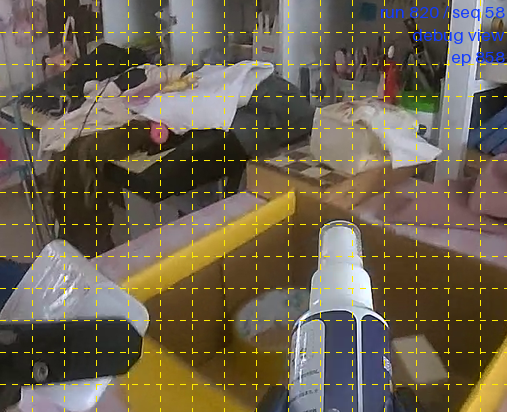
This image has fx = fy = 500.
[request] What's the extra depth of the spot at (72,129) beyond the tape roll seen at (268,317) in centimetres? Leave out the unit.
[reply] 50.4
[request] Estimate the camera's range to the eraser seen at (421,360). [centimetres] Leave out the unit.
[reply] 35.2
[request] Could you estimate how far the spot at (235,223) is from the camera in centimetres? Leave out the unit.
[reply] 40.6
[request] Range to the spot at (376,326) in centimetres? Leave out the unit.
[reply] 13.1
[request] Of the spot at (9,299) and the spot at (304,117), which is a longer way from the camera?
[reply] spot at (304,117)
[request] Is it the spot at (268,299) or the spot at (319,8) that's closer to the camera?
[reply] spot at (268,299)
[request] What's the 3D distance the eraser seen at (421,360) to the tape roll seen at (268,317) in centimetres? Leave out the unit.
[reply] 13.7
